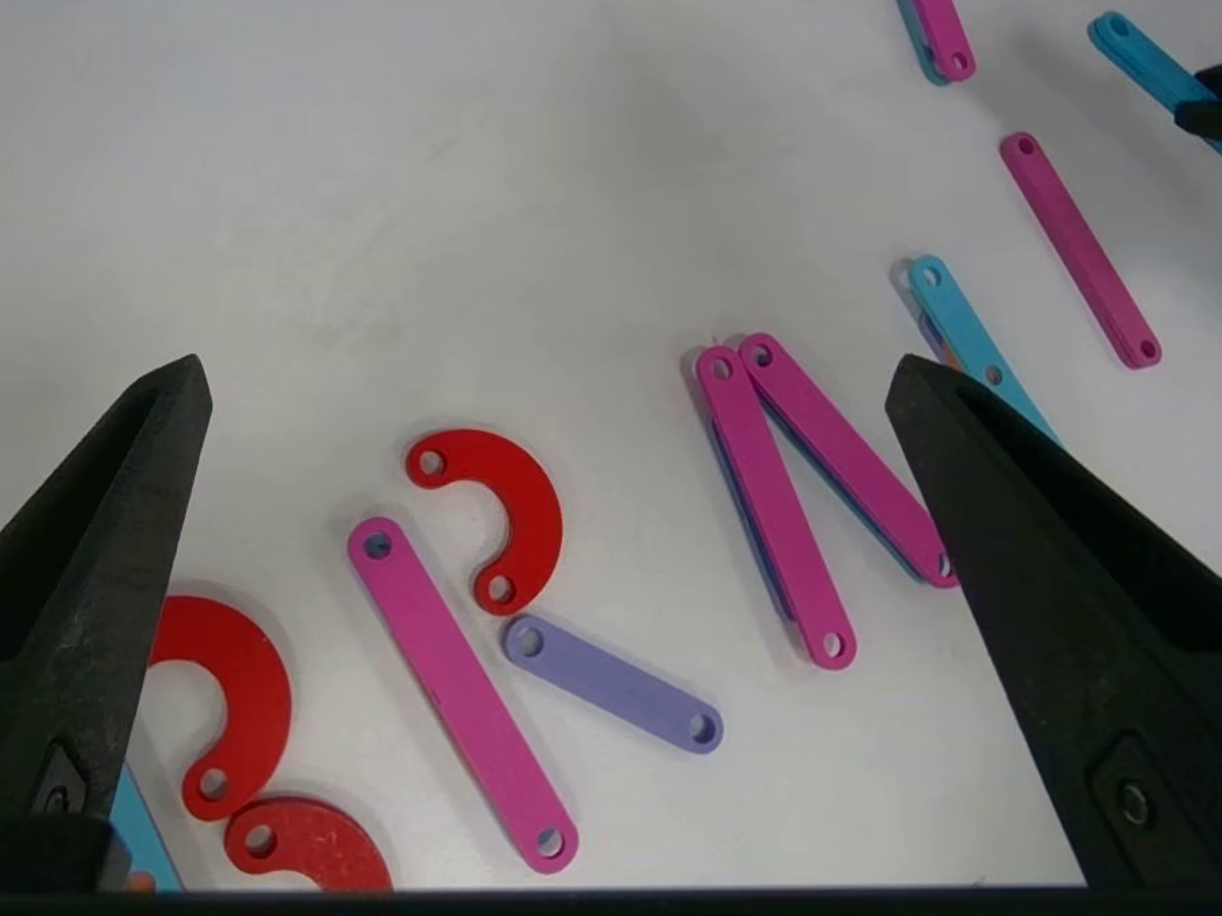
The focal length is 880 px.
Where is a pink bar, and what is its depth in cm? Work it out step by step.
Location: (1100, 285)
Endpoints: (1012, 135), (1148, 365)
Size in the image = √((1148 − 1012)² + (365 − 135)²) = 267 px
Physical size ≈ 12.6 cm
Distance = focal length × physical size / size in the image = 880 × 12.6 / 267 = 41.5 cm
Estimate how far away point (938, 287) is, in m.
0.379
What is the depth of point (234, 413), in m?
0.304
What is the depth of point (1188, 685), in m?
0.072
